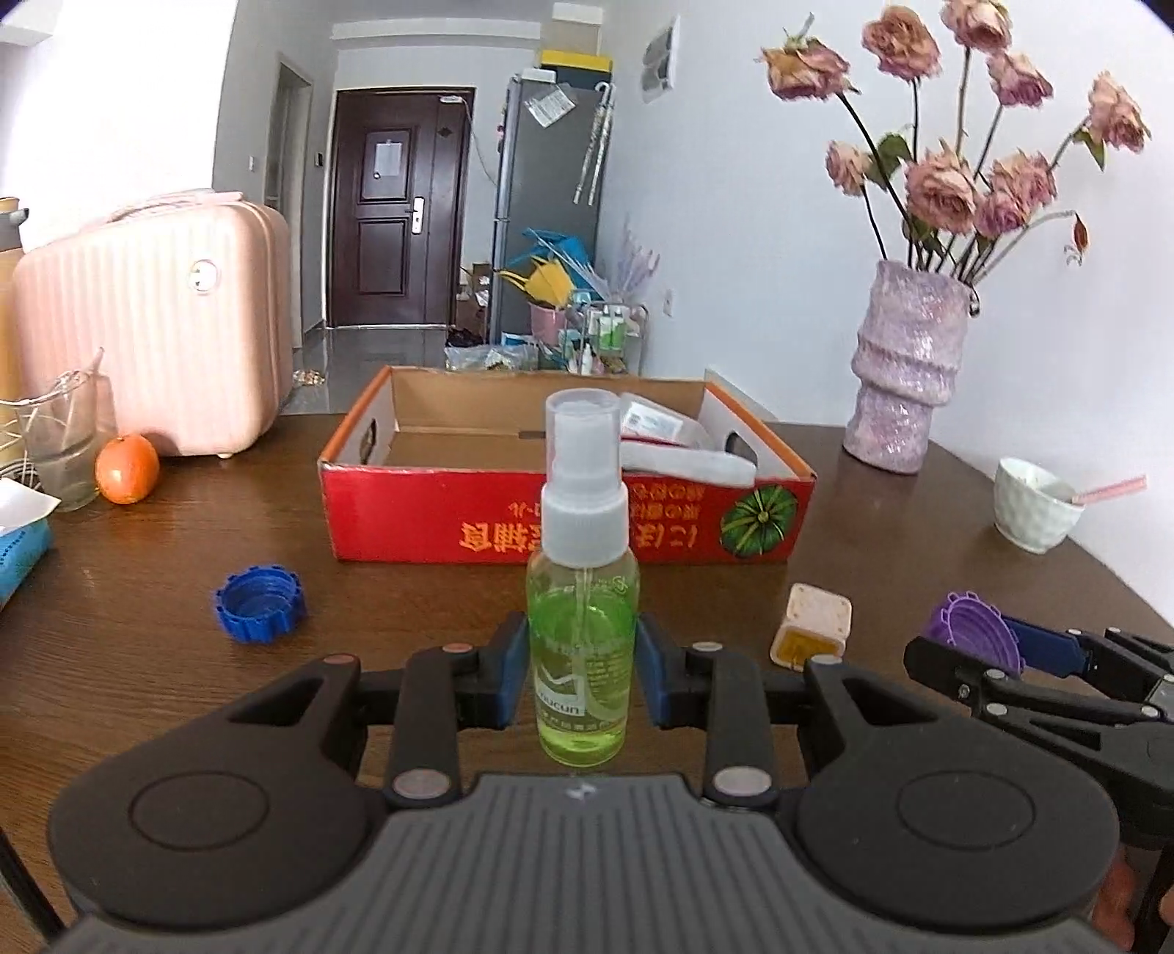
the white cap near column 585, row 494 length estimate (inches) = 1.6
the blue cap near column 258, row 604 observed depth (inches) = 10.6
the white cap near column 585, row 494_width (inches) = 0.6
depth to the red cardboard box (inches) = 12.0
